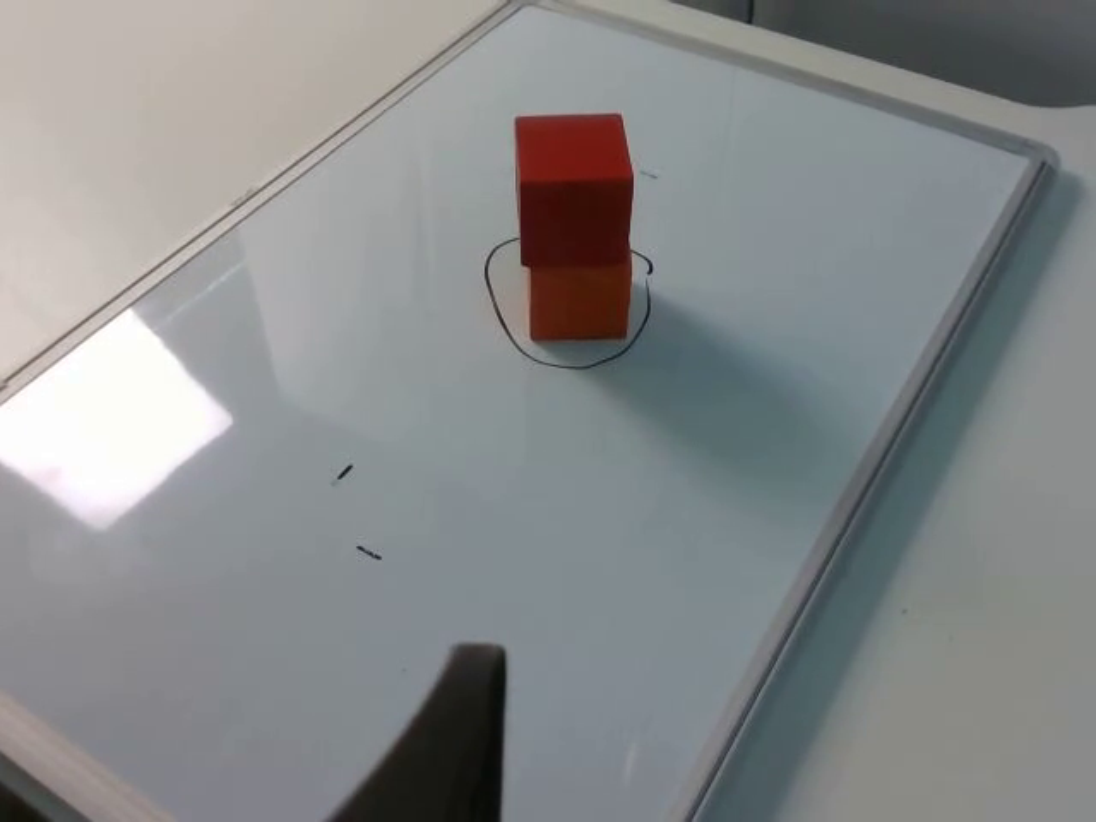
Reading the photo as a north-up map, which of the red cube near 572,154 or the hand-drawn circle would you reach first when walking in from its northern edge?
Answer: The red cube
If this picture were rotated 90 degrees counterclockwise, which of the hand-drawn circle or the red cube near 572,154 would be further left?
Answer: The red cube
